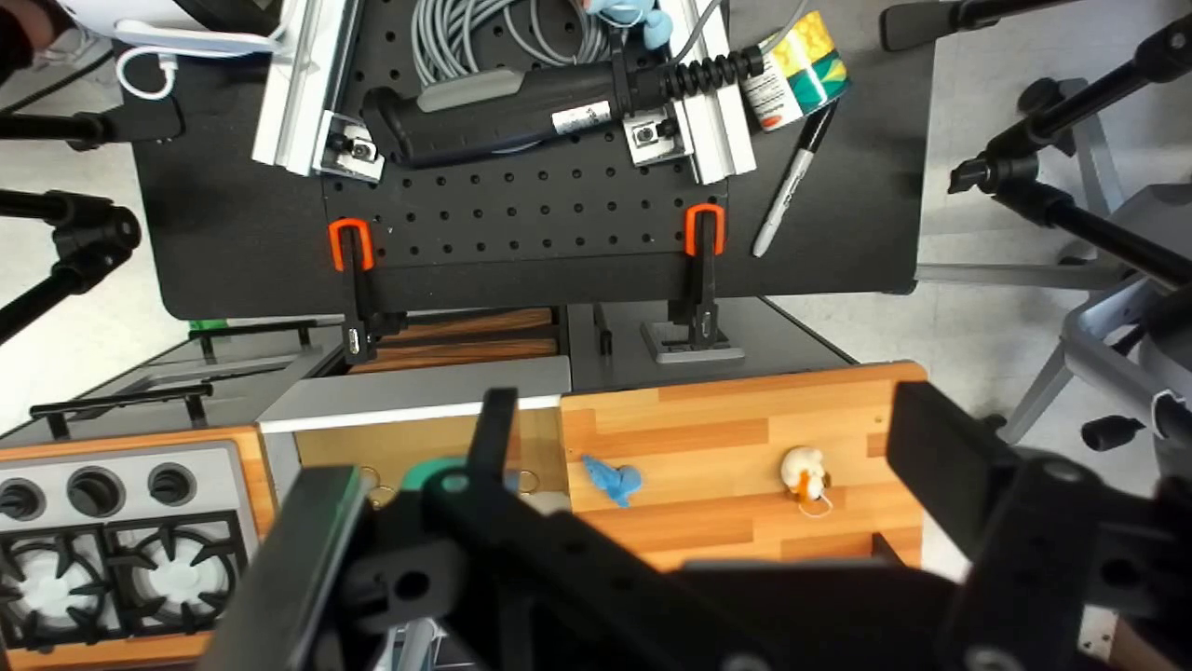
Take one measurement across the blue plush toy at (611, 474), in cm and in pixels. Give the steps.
Actual size ~ 5.8 cm
Opposite edges: (592, 458), (634, 492)
Apparent size = sqrt((634 - 592)**2 + (492 - 458)**2) = 54 px
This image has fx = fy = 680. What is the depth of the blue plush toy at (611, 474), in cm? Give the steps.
Depth = focal length * actual size / apparent size = 680 * 5.8 / 54 = 73.0 cm
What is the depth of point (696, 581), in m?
0.090
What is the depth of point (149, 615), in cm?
77.9
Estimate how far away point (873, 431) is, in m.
0.756
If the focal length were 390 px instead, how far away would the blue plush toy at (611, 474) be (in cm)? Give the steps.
Depth = focal length * actual size / apparent size = 390 * 5.8 / 54 = 41.9 cm
